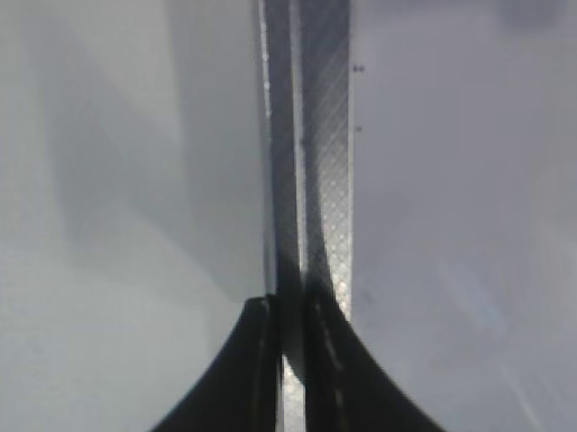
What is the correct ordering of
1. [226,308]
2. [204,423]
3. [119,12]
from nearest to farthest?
[204,423] < [119,12] < [226,308]

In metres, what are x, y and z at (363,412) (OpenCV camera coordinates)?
(0.010, 0.027, 0.077)

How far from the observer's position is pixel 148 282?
156 millimetres

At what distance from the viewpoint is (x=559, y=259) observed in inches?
6.76

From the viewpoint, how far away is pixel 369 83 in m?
0.139

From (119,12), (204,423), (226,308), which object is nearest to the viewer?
(204,423)

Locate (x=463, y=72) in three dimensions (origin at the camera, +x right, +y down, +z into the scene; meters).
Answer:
(0.045, -0.037, 0.142)

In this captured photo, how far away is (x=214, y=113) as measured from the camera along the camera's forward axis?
0.137 metres

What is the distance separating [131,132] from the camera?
0.447 ft

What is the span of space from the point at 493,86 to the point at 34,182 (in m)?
0.121

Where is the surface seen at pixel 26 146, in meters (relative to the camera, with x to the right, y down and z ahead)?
(-0.064, -0.017, 0.135)

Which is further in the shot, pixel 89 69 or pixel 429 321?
pixel 429 321

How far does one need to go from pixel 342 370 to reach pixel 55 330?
0.104 metres

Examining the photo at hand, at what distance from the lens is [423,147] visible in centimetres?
14.9

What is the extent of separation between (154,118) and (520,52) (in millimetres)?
95

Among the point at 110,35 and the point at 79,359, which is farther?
the point at 79,359

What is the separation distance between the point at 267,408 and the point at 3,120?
0.320 feet

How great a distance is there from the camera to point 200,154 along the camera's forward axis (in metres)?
0.141

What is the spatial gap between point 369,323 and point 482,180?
55 mm

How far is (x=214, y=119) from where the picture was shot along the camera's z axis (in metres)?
0.138

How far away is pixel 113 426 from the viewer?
0.179 m

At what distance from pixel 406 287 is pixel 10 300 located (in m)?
0.114
